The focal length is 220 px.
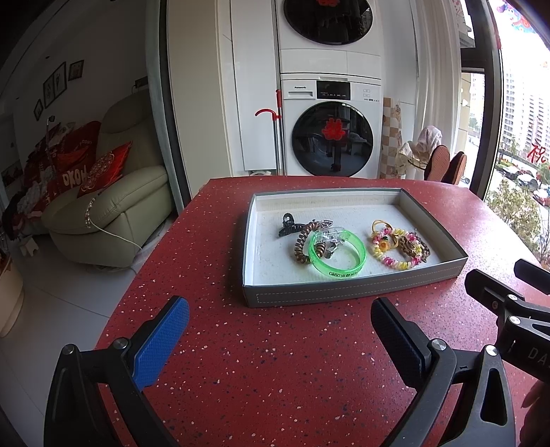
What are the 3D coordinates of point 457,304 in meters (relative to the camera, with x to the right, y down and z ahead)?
(0.225, 0.096, 0.182)

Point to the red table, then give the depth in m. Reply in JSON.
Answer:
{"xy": [277, 381], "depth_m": 0.151}

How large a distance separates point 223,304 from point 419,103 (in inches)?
57.61

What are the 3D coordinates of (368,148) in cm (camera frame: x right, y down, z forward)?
(56.4, -46.4, 118.6)

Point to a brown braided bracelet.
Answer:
(425, 252)

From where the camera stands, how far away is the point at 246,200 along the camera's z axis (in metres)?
0.440

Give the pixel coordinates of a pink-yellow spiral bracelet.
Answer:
(389, 249)

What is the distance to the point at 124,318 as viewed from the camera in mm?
206

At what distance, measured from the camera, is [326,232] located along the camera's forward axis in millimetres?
285

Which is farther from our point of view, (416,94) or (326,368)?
(416,94)

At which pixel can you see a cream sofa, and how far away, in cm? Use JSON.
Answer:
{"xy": [111, 212], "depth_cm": 72.8}

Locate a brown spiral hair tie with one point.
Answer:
(302, 239)

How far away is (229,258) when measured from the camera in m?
0.294

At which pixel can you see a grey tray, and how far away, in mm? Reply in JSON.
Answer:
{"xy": [354, 293], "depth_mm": 213}

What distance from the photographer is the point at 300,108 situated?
110.7 centimetres

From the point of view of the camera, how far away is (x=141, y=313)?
0.710 feet

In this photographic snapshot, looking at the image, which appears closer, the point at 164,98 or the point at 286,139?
the point at 164,98

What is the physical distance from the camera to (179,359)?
6.68 inches

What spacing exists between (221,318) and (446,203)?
1.676 feet

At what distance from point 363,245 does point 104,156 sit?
1585 millimetres

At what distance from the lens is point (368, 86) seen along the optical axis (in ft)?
3.233

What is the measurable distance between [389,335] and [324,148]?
1.269 m
